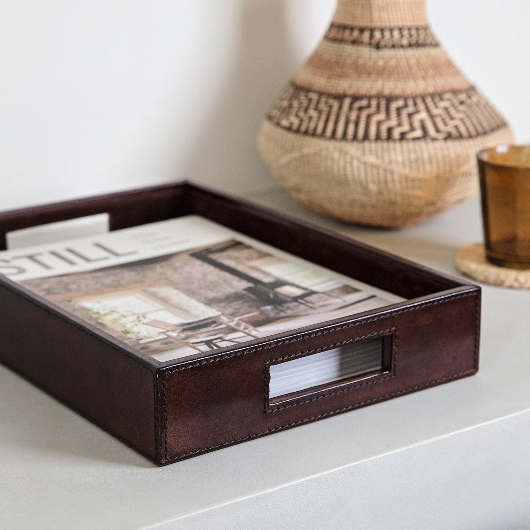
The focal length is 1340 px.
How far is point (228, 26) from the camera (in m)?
1.39
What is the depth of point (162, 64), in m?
1.36
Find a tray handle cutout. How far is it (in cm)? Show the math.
Location: (328, 369)
Opposite edges: (268, 387), (391, 350)
Span in pixels = sqrt((391 - 268)**2 + (387 - 350)**2) = 128 px
Physical span ~ 9.1 cm
Depth = focal length * physical span / span in pixels = 1340 * 9.1 / 128 = 95.3 cm
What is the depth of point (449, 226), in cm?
137.5
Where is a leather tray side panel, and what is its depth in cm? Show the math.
Location: (244, 383)
Opposite edges: (165, 420), (477, 327)
Span in pixels = sqrt((477 - 165)**2 + (420 - 327)**2) = 326 px
Physical span ~ 22.6 cm
Depth = focal length * physical span / span in pixels = 1340 * 22.6 / 326 = 92.9 cm
